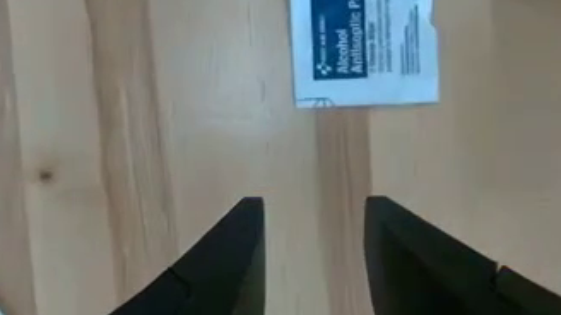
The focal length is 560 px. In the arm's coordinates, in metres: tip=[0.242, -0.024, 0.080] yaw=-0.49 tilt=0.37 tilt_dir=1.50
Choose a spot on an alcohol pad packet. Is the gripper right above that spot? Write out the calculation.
Alcohol pad packet: at (366, 59)
Where the gripper would land: (342, 182)
Error right in the picture ≈ 0.009 m
Error up in the picture ≈ 0.043 m
Picture right, in the arm's axes = (cos(yaw), sin(yaw)) = (cos(-0.49), sin(-0.49)) = (0.882, -0.471)
Picture up, in the arm's axes = (-sin(yaw), cos(yaw)) = (0.471, 0.882)
Move = error right × picture right + error up × picture up = 0.009 × (0.882, -0.471) + 0.043 × (0.471, 0.882) = (0.028, 0.034) m
Target = tip + move = (0.242, -0.024) + (0.028, 0.034) = (0.270, 0.010) m
Distance to move = √(0.028² + 0.034²) = 0.044 m
Lined up (within 0.02 m)? 0.044 ≥ 0.02, so no
